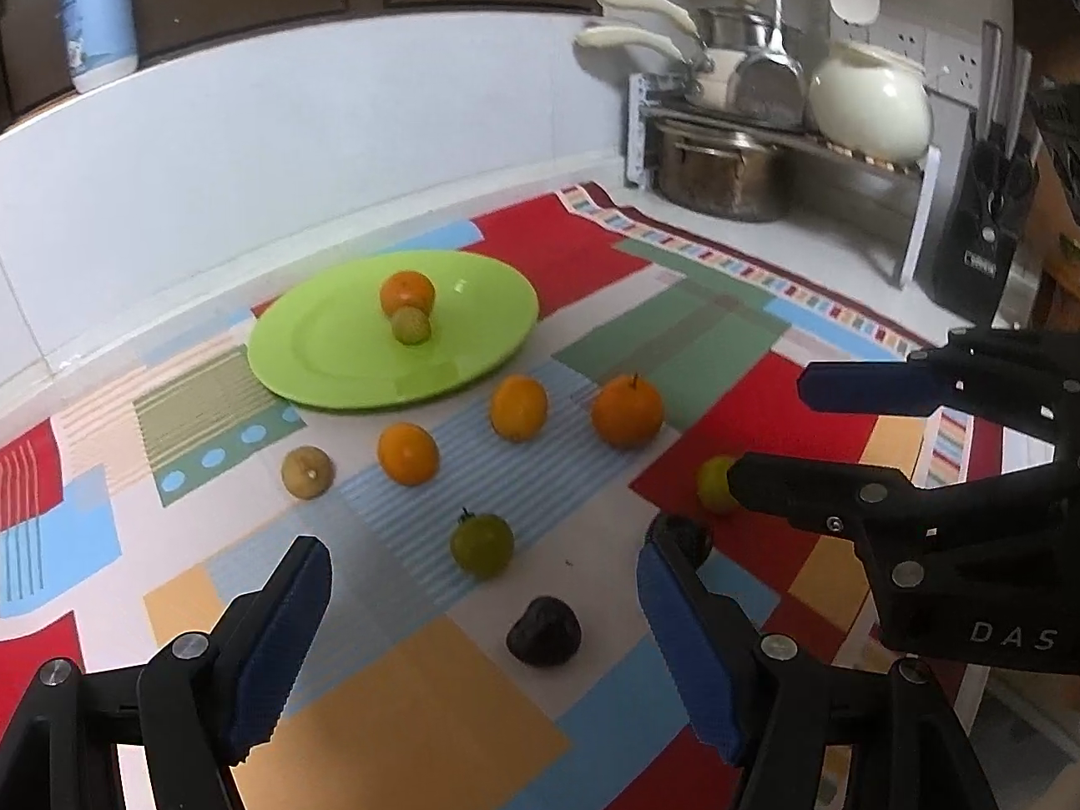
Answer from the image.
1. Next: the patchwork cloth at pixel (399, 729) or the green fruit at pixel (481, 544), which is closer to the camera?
The nearer one is the patchwork cloth.
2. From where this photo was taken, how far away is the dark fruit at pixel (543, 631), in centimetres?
It's roughly 17.7cm from the lens.
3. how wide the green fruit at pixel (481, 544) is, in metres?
I'd say 0.028m.
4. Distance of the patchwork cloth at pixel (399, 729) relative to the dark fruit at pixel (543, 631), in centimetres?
The distance is about 6.9cm.
